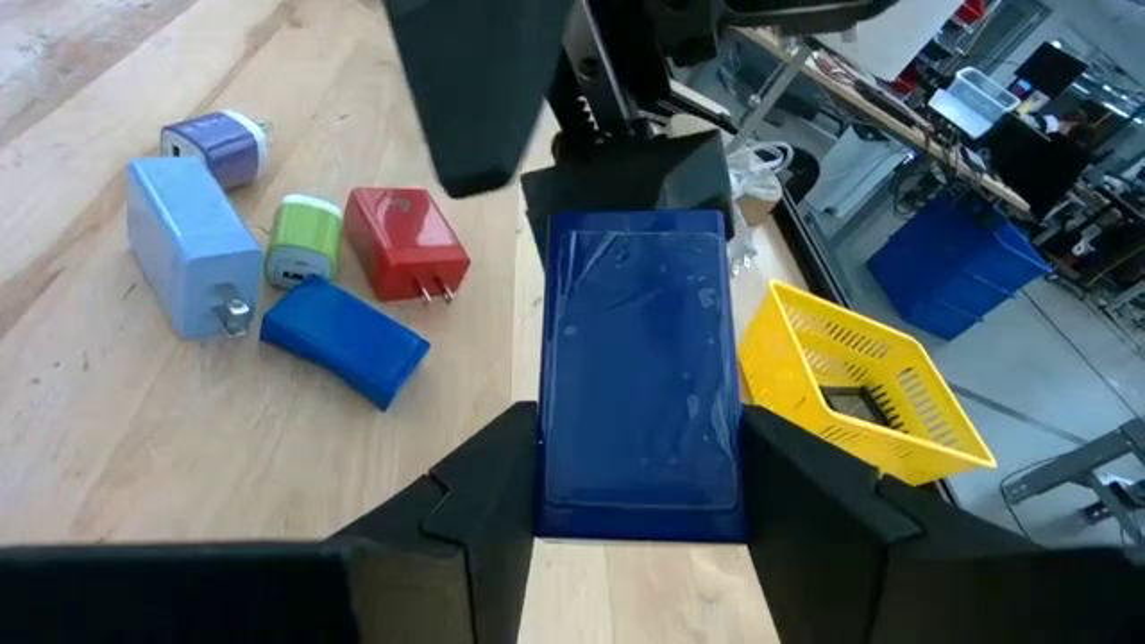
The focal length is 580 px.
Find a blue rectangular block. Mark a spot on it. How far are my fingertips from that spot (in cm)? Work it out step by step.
Where the fingertips would meet: at (631, 422), depth ~ 10.9 cm
Blue rectangular block: at (643, 378), depth ~ 10.3 cm
Ahead = object depth - fingertip depth = 10.3 - 10.9 = -0.6 cm
Right of the fingertips ~ 0.1 cm
Down from the fingertips ~ -0.9 cm
Straight-line distance = sqrt(ahead**2 + right**2 + down**2) = sqrt((-0.6)**2 + 0.1**2 + (-0.9)**2) = 1.1 cm
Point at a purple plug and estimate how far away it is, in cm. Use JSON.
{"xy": [217, 140], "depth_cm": 26.8}
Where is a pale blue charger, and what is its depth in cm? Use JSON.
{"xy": [188, 242], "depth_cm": 20.6}
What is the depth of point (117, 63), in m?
0.308
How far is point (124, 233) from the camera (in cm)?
24.4
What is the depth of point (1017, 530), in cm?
219.7
